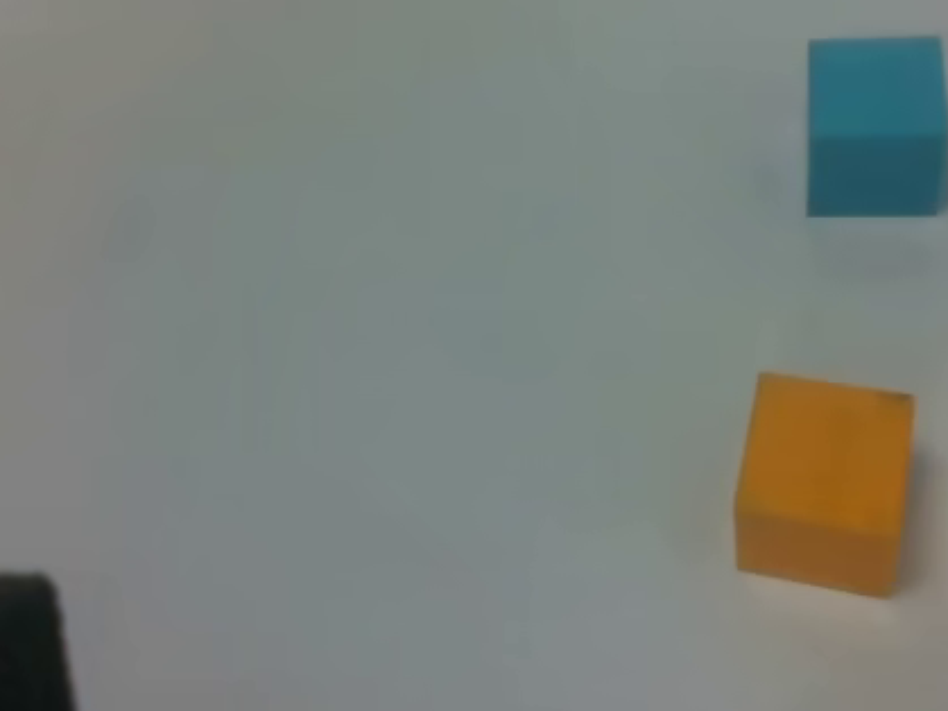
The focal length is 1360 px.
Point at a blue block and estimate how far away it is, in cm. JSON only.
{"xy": [876, 91], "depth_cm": 41.6}
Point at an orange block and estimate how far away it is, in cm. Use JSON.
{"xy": [822, 494], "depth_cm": 34.3}
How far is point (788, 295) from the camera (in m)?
0.43
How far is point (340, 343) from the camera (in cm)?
44.3
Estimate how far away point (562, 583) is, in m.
0.38
